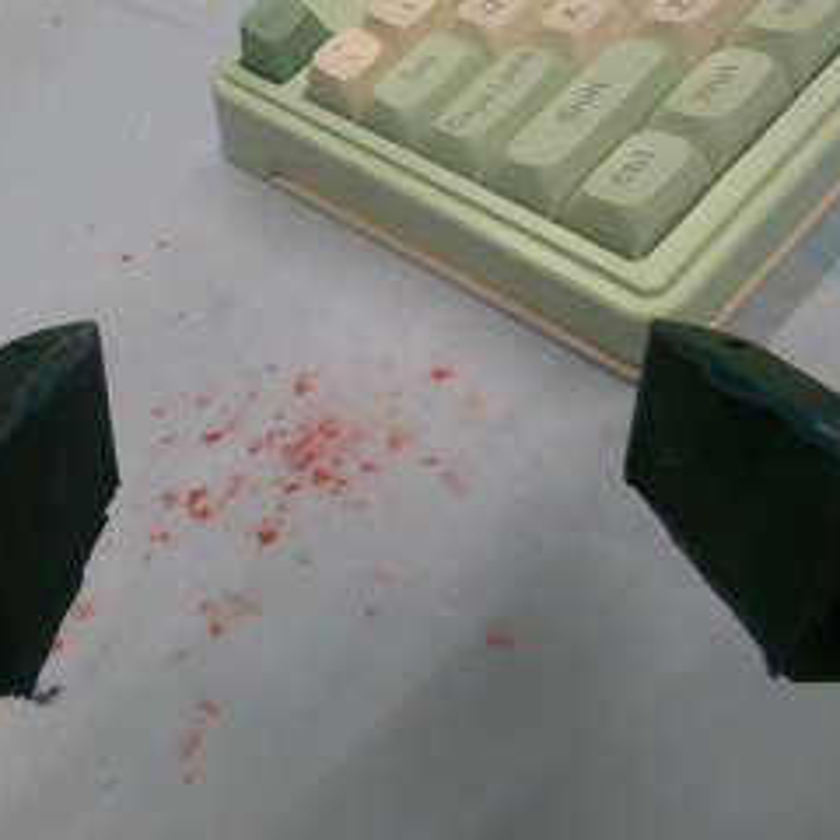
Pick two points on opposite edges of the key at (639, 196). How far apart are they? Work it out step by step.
Real size ≈ 1.7 cm
Edge pixels: (604, 161), (671, 228)
Size in pixels = √((671 - 604)² + (228 - 161)²) = 95 px
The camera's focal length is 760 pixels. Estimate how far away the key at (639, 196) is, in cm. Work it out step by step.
Distance from the camera = focal length × real size / size in pixels = 760 × 1.7 / 95 = 13.6 cm
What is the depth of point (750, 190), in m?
0.133
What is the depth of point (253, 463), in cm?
16.9
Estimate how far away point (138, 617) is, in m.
0.160
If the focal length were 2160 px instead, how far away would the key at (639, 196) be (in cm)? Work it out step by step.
Distance from the camera = focal length × real size / size in pixels = 2160 × 1.7 / 95 = 38.7 cm
